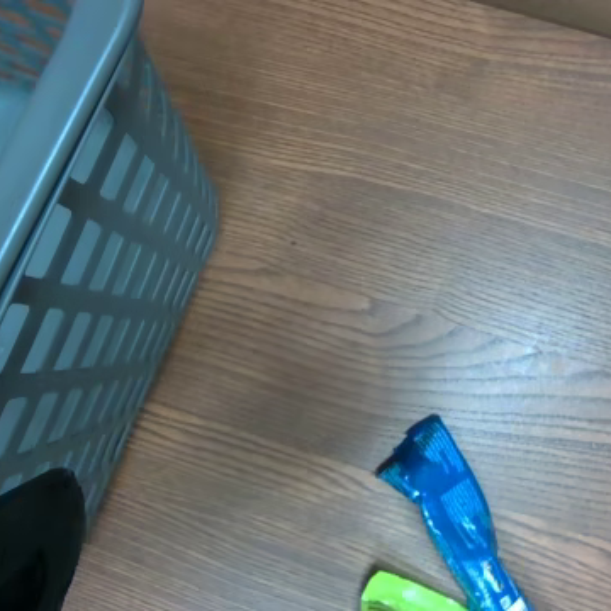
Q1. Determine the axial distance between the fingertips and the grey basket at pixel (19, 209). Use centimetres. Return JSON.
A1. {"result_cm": 7.5}

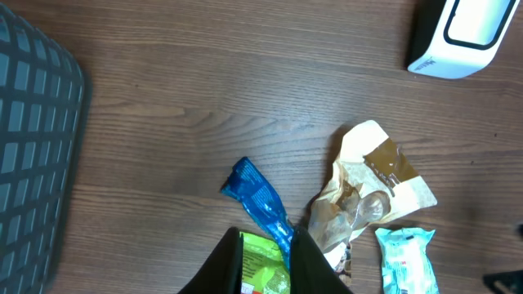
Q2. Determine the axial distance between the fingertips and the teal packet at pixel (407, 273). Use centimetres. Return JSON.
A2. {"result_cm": 19.1}

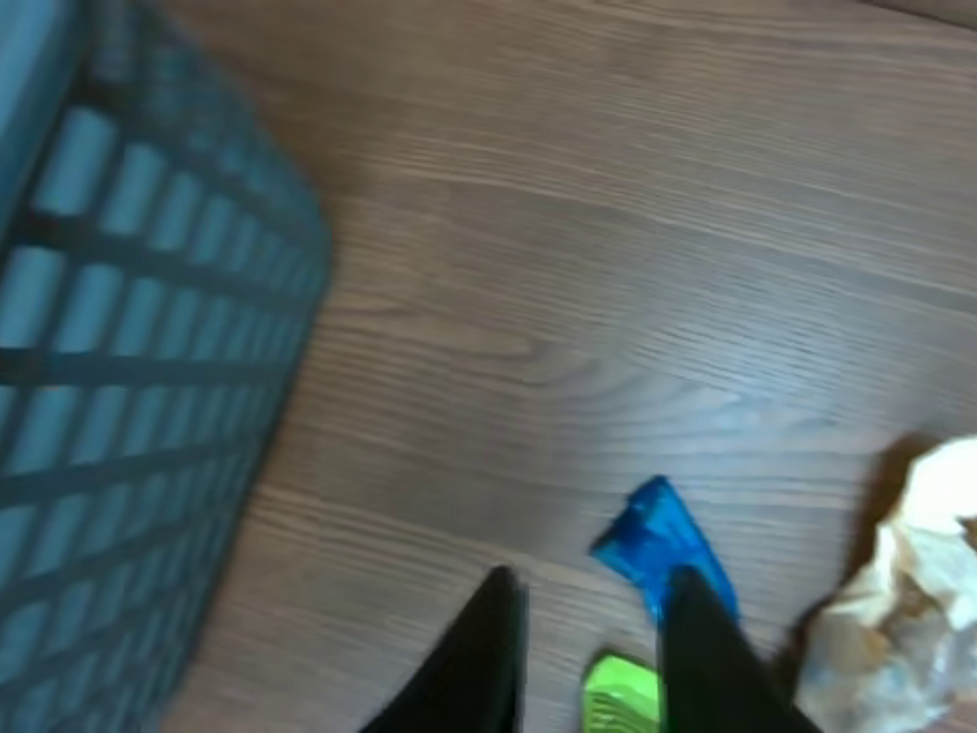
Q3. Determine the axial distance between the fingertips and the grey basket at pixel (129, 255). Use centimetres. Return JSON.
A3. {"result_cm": 12.0}

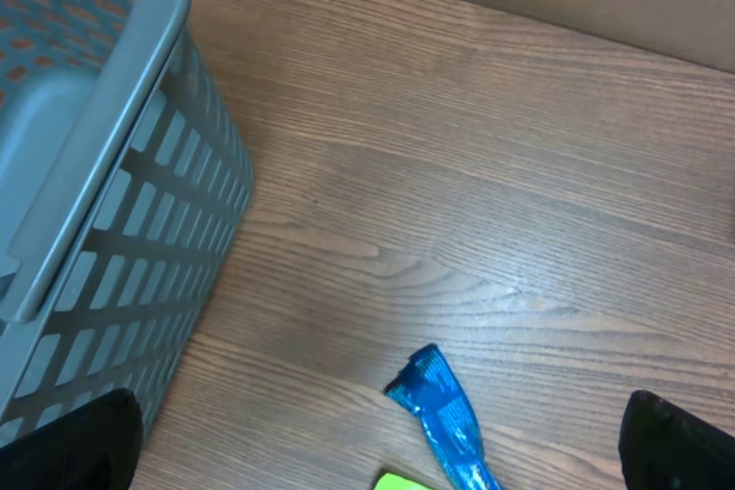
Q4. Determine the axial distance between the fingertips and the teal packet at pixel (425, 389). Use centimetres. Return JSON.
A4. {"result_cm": 22.2}

